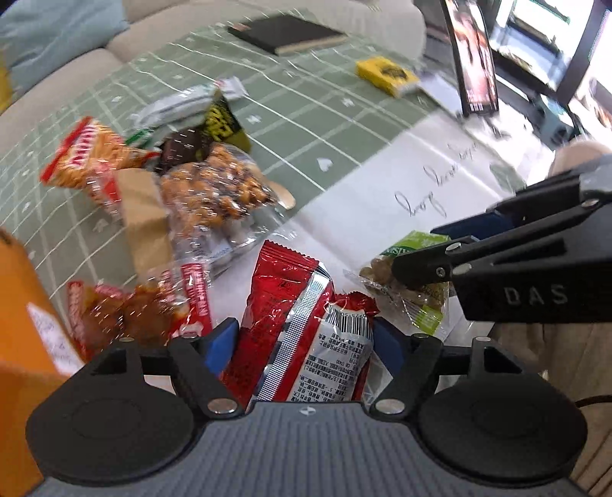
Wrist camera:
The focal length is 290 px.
Q: I need the actual distance from the spot at pixel (x=306, y=30) to the spot at pixel (x=231, y=288), not the on-screen one.
Options: 47.4cm | 78.0cm
A: 47.4cm
Q: 20cm: is the spot at pixel (x=458, y=159) farther than that from the camera?
Options: Yes | No
A: Yes
Q: I'd like to know which is nearer the camera: the spot at pixel (x=110, y=192) or the spot at pixel (x=306, y=30).
Options: the spot at pixel (x=306, y=30) | the spot at pixel (x=110, y=192)
A: the spot at pixel (x=110, y=192)
Q: The spot at pixel (x=231, y=288) and the spot at pixel (x=292, y=55): which is further from the camera?
Options: the spot at pixel (x=231, y=288) | the spot at pixel (x=292, y=55)
A: the spot at pixel (x=292, y=55)
Q: Please tell me the depth of the spot at pixel (x=249, y=60) as seen from the camera.
Options: 34.8cm | 17.0cm
A: 34.8cm
Q: How far away does the spot at pixel (x=326, y=325) sit from the point where this was shot?
Options: 20.1cm | 5.9cm | 8.9cm | 13.4cm
A: 13.4cm
